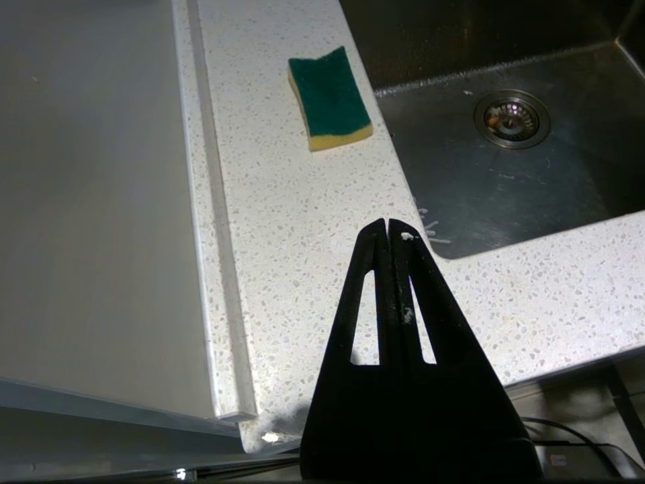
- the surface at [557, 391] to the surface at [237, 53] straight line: 37 in
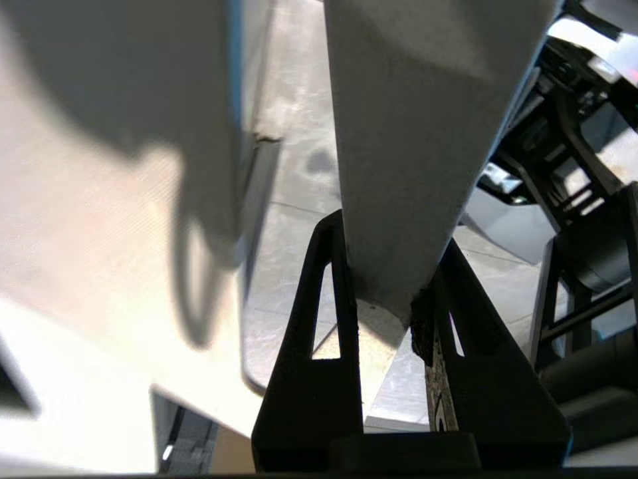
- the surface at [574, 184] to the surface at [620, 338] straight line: 16 in
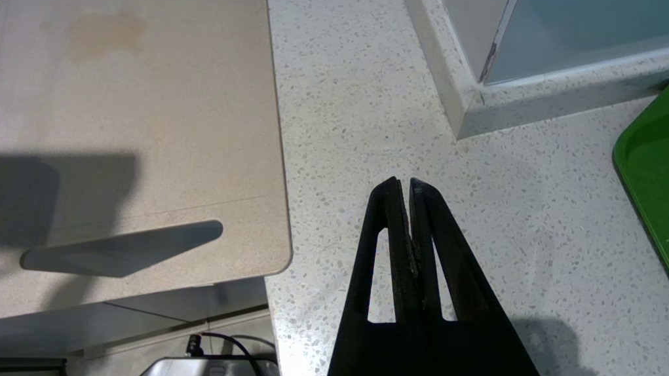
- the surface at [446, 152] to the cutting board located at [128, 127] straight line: 11 in
